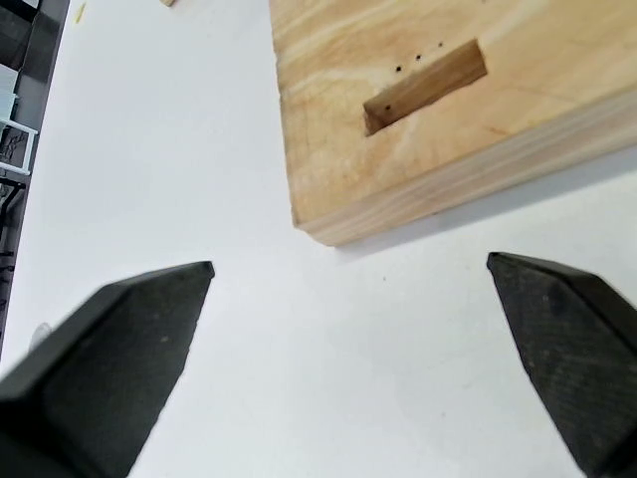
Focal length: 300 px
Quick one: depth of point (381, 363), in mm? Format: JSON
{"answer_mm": 122}

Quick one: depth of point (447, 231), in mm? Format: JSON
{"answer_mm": 118}

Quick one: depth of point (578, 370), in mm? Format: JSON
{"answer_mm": 63}

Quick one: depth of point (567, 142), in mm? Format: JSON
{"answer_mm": 90}

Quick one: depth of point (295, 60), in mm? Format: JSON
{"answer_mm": 136}

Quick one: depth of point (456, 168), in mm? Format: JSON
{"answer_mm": 97}

